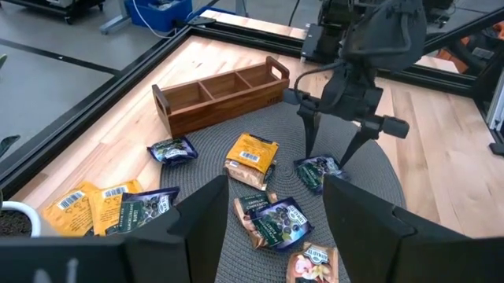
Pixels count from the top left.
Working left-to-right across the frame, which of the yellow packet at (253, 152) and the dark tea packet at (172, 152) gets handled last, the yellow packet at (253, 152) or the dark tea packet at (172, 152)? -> The yellow packet.
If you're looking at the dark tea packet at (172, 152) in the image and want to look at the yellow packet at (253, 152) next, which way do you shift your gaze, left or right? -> Right.
